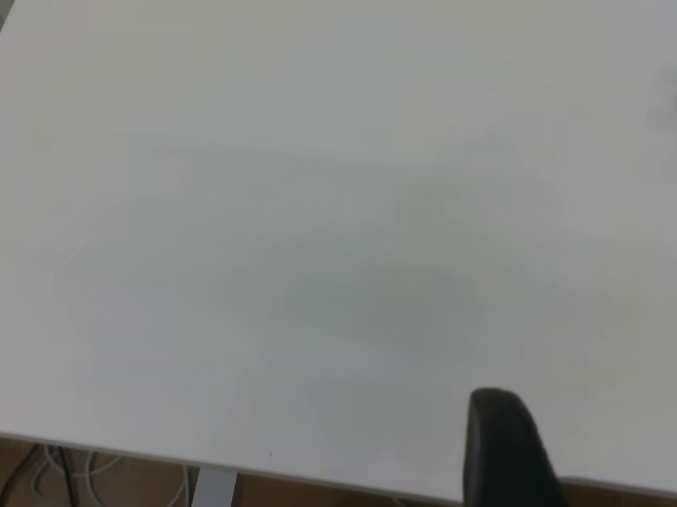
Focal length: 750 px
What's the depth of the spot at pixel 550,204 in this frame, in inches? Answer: 21.3 in.
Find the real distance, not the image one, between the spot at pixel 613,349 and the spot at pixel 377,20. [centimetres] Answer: 31.8 cm.
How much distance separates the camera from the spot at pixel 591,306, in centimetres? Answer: 50.3 cm.
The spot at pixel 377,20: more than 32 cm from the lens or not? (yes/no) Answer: Yes.
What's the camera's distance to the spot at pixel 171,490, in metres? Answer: 1.347 m.
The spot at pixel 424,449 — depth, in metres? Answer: 0.456 m.
